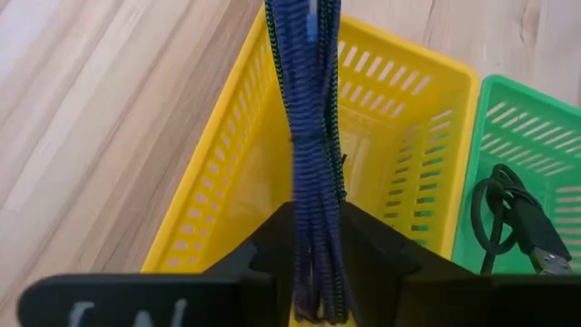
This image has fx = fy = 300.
[request] The green basket near (527, 125) lands on which side, left or right, if the image is flipped side-to-side?
[reply] Left.
[request] Which border of the image, right or left, is farther from the yellow basket near (408, 90)?
[reply] Left.
[request] Does a leftward nudge carry the green basket near (527, 125) toward the centre or away from the centre of the image?
[reply] Toward the centre.
